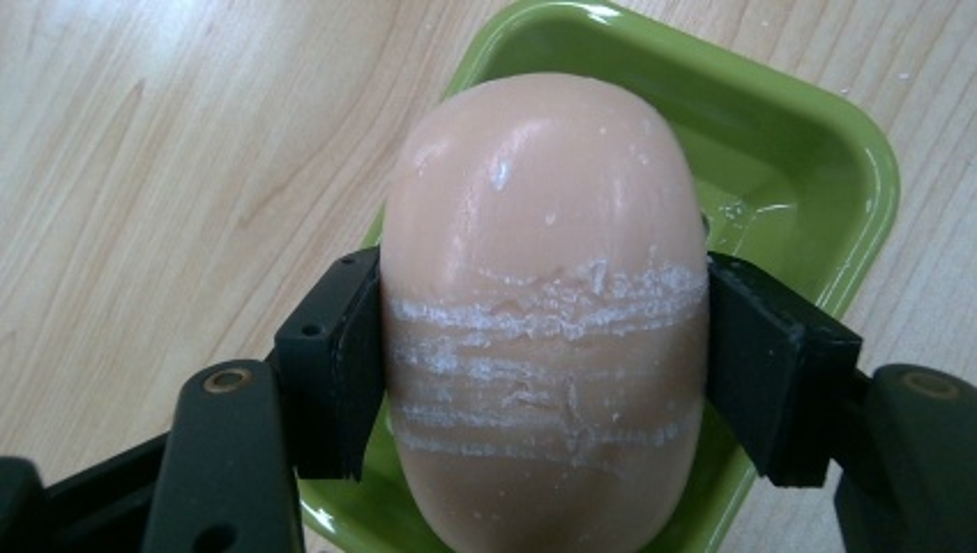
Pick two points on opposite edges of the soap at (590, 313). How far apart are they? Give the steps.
Real size ≈ 5.0 cm
Endpoints: (383, 313), (706, 313)
Size in pixels = 706 - 383 = 323 px
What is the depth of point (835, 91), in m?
0.129
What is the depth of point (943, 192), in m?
0.124
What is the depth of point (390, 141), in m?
0.148
